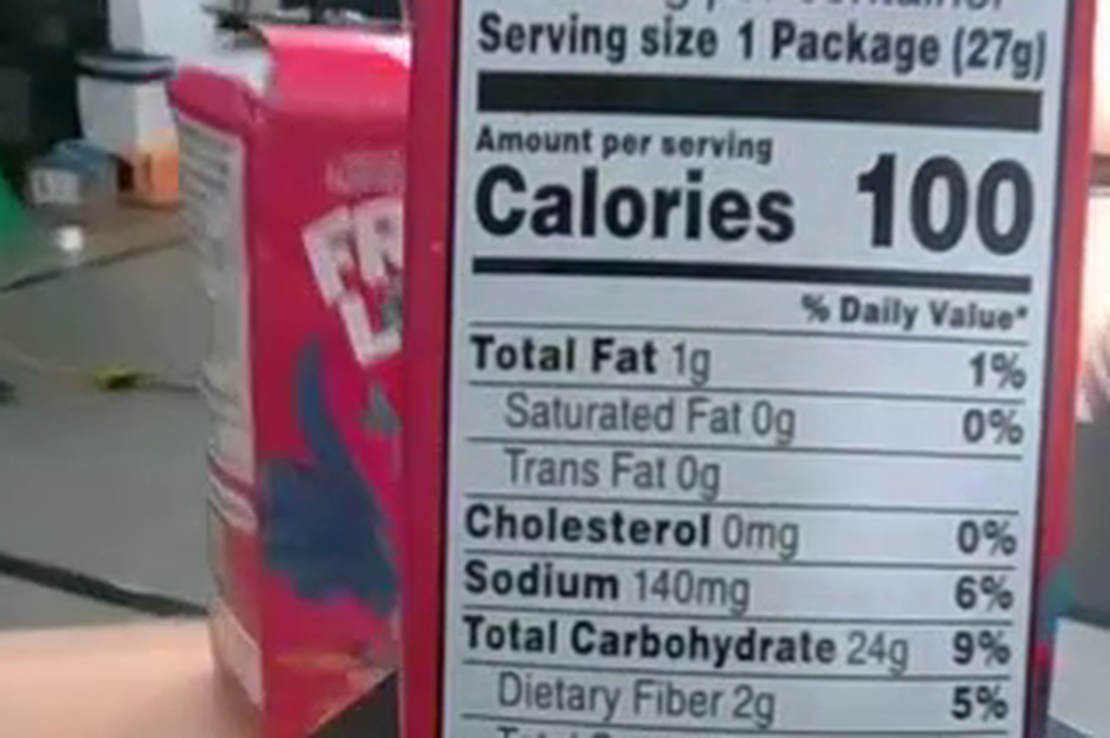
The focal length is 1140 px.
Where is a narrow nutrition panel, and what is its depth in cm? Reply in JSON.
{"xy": [737, 736], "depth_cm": 6.9}
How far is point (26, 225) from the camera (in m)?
4.640
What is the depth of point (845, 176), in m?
0.067
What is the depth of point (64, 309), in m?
3.815
